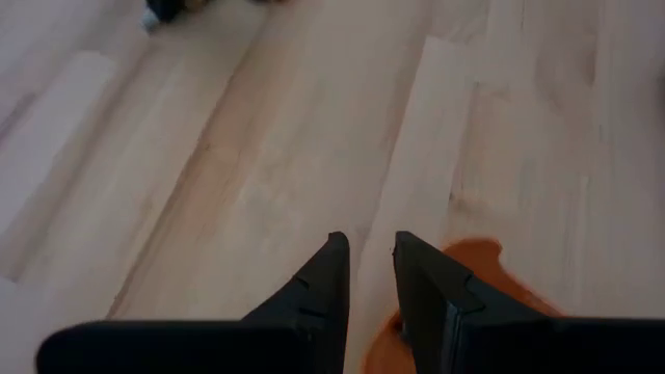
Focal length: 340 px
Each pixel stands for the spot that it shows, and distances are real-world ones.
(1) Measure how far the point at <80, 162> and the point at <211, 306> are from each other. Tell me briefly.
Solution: About 0.145 meters, straight-line.
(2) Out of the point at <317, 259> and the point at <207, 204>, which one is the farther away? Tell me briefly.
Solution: Farther: the point at <207, 204>
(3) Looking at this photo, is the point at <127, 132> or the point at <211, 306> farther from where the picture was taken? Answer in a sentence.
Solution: I think the point at <127, 132>.
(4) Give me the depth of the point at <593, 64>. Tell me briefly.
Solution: Approximately 0.274 meters.
